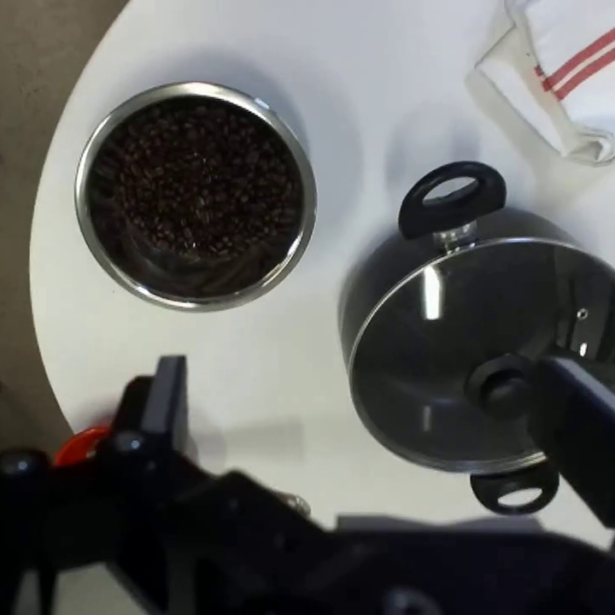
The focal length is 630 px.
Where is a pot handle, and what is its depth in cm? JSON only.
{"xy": [448, 212], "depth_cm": 49.3}
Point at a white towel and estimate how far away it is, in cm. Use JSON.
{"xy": [603, 67], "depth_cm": 53.4}
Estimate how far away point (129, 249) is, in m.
0.582
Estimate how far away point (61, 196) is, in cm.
61.1
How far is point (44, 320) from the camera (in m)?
0.684
